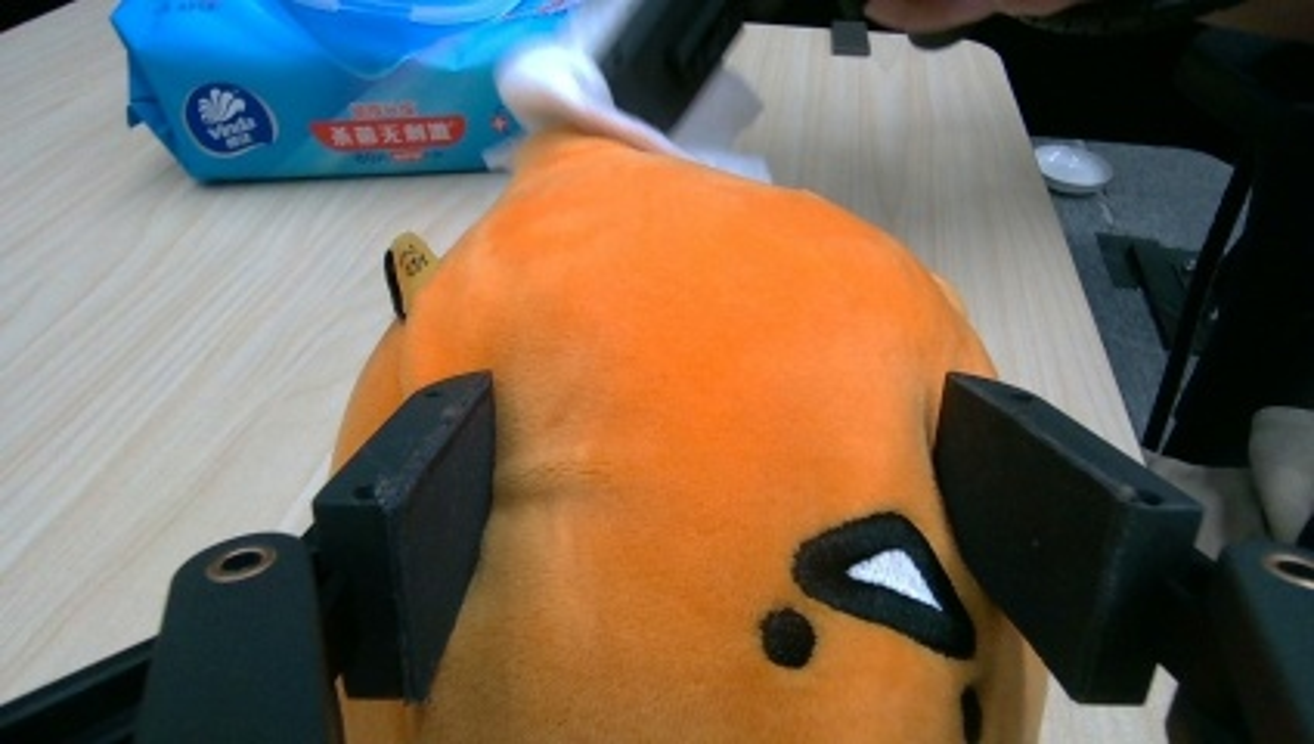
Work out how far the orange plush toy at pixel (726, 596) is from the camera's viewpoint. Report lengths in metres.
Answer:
0.075
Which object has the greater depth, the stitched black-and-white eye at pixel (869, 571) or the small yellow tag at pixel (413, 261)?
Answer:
small yellow tag
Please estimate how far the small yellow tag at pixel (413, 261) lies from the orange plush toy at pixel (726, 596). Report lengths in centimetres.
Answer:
7.0
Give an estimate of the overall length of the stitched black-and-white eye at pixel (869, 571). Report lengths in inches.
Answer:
0.7
